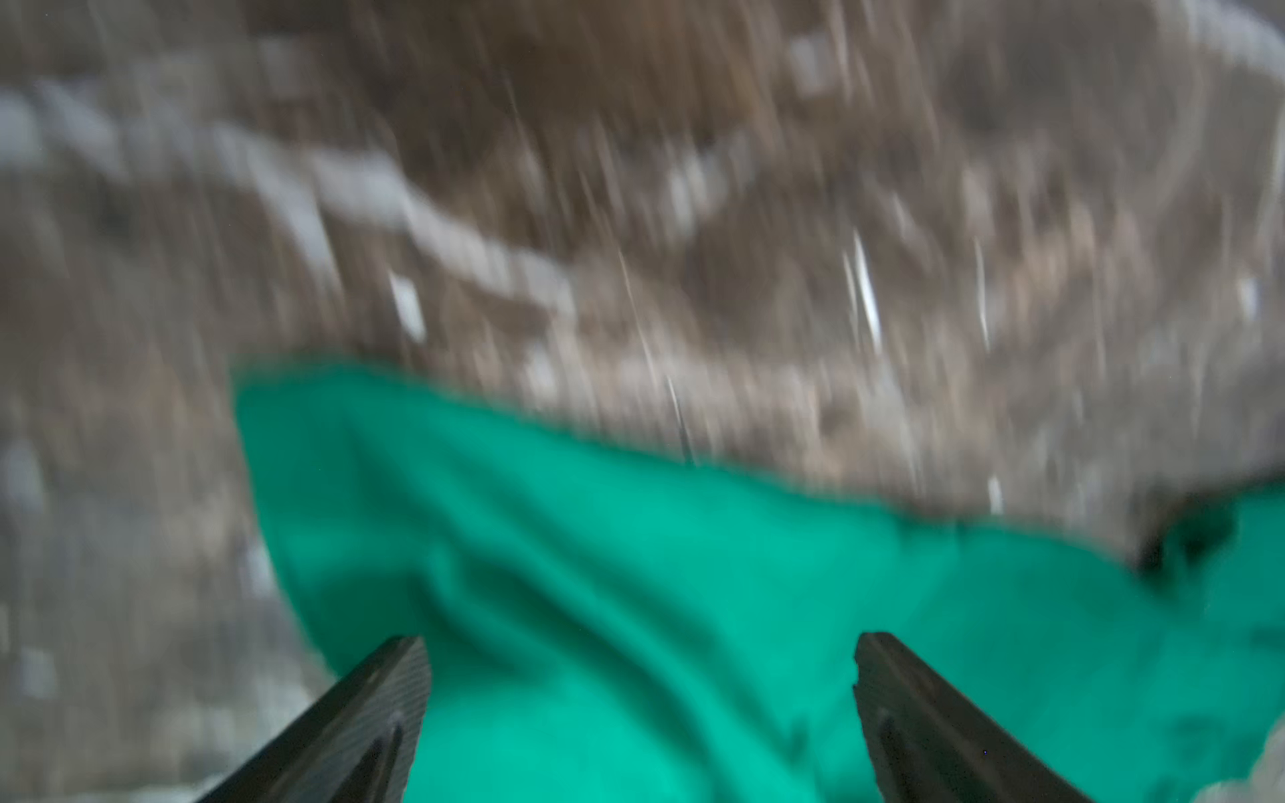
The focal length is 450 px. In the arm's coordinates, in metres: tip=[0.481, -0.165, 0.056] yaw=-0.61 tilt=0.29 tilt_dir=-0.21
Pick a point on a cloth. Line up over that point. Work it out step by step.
Cloth: at (640, 603)
Going straight down, the gripper lands at: (601, 539)
Offset right in the picture ≈ 0.011 m
Offset up in the picture ≈ -0.025 m
Picture right, in the arm's axes = (cos(yaw), sin(yaw)) = (cos(-0.61), sin(-0.61)) = (0.820, -0.573)
Picture up, in the arm's axes = (-sin(yaw), cos(yaw)) = (0.573, 0.820)
Move = offset right · picture right + offset up · picture up = 0.011 · (0.820, -0.573) + (-0.025) · (0.573, 0.820) = (-0.005, -0.027) m
Target = tip + move = (0.481, -0.165) + (-0.005, -0.027) = (0.476, -0.192) m
Distance to move = √((-0.005)² + (-0.027)²) = 0.027 m
Lined up before moving (within 0.02 m)? 0.027 ≥ 0.02, so no
